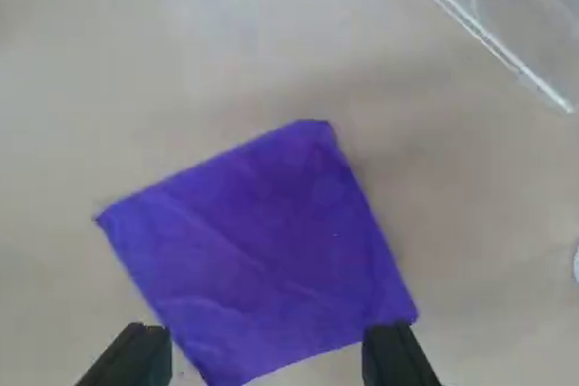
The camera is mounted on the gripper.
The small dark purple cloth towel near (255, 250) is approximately 28.7 cm in width.
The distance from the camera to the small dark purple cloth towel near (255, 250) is 51.8 cm.
